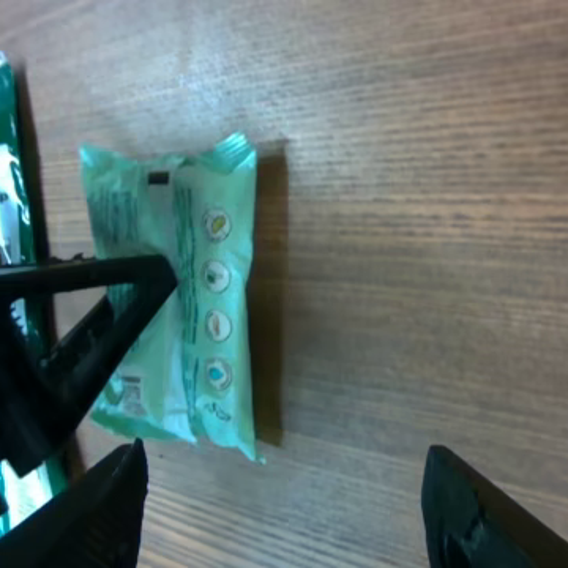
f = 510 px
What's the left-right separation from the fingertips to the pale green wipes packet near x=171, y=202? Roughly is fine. left: 43 millimeters
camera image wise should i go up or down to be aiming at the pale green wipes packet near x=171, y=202 up
